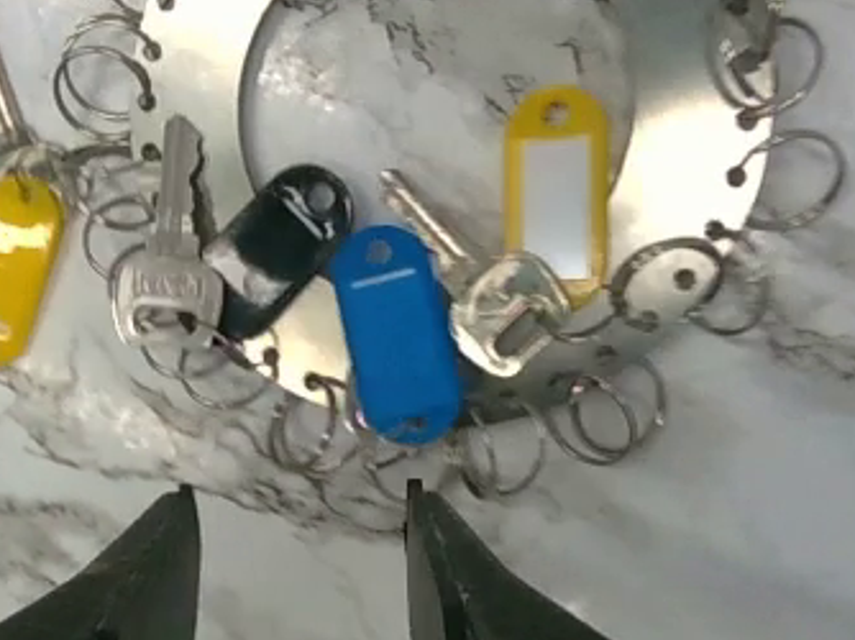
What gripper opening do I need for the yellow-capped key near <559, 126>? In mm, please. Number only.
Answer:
22
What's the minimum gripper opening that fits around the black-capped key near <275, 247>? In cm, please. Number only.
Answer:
2.2
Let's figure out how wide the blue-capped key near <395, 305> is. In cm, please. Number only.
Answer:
2.2
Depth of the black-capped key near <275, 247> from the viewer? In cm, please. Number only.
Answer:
22.6
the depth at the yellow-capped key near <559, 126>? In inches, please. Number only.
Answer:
8.5
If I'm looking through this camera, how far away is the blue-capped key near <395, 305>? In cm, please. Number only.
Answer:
21.8
